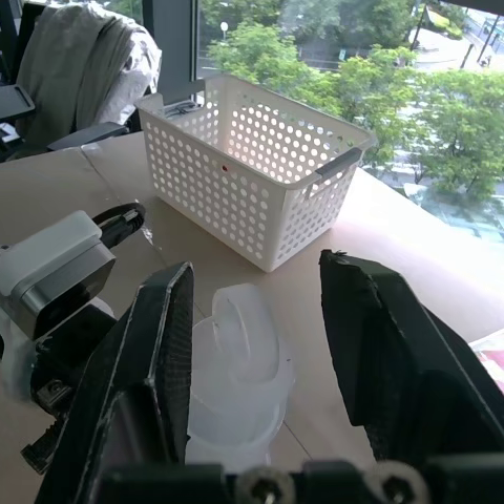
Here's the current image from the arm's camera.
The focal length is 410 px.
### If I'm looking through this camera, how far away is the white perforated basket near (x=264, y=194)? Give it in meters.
0.42 m

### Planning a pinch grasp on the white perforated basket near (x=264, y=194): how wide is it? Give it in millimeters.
272 mm

